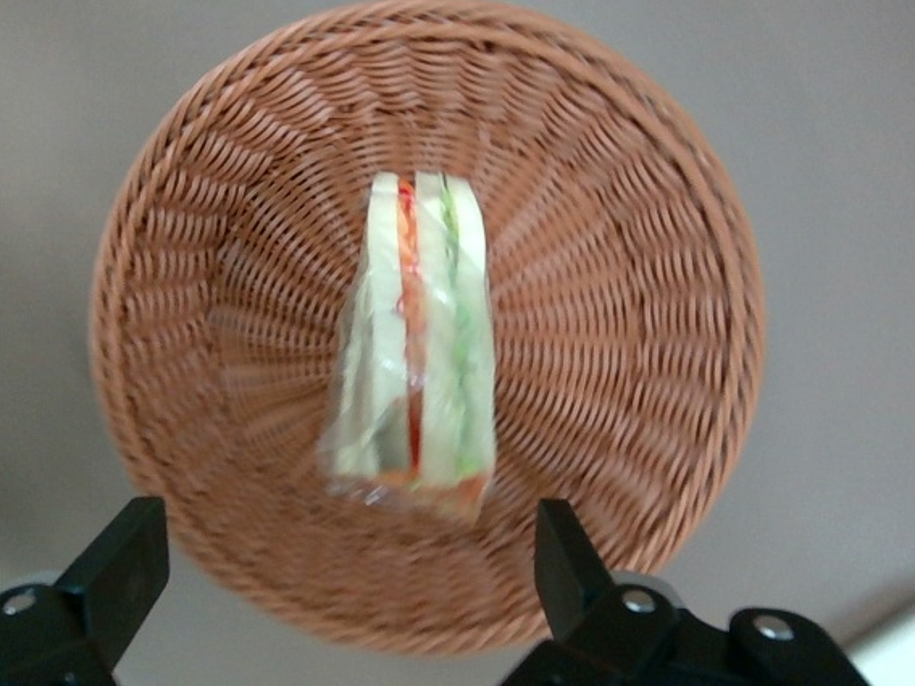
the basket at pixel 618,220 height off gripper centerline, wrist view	up: 7.0 centimetres
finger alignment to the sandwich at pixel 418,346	right: 1.8 centimetres and up: 2.8 centimetres
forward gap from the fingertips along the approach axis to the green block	no green block visible
